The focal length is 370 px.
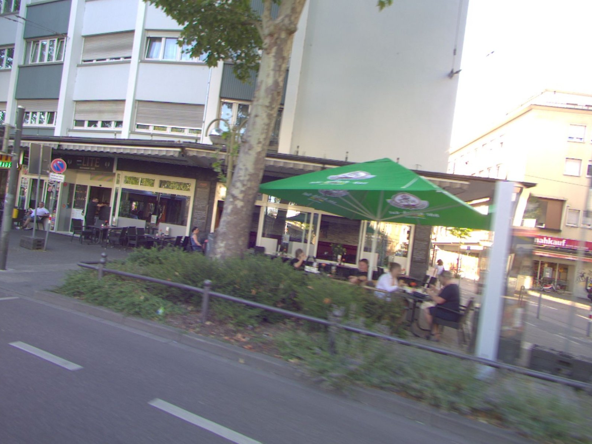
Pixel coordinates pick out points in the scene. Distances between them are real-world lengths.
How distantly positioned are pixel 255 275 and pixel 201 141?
854 cm

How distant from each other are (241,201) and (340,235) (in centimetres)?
1205

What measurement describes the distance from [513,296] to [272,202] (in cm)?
994

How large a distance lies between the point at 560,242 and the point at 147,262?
35.8 metres

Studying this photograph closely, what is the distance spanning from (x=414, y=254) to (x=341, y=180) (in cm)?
810

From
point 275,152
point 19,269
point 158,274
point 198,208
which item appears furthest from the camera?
point 198,208

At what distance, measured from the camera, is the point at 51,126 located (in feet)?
52.3

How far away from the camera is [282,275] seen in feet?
19.6

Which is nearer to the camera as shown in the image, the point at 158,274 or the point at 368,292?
the point at 158,274

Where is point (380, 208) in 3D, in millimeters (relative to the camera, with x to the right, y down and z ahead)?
(1782, -261, 7848)

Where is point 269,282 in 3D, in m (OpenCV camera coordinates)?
(-0.41, 0.92, 5.72)

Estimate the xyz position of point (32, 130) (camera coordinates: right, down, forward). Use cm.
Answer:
(-1203, -400, 1608)

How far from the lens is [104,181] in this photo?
15.7 metres

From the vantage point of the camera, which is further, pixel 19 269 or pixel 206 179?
pixel 206 179

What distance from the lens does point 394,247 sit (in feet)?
59.5

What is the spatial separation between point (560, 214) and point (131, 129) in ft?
117

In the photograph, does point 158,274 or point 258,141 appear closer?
point 158,274

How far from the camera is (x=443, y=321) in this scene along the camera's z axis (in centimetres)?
651

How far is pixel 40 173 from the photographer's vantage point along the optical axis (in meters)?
10.8

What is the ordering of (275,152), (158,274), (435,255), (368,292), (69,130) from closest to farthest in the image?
(158,274), (368,292), (275,152), (69,130), (435,255)

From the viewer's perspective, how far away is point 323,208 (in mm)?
9598

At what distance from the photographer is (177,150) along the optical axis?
36.0ft

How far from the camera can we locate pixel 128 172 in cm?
1441
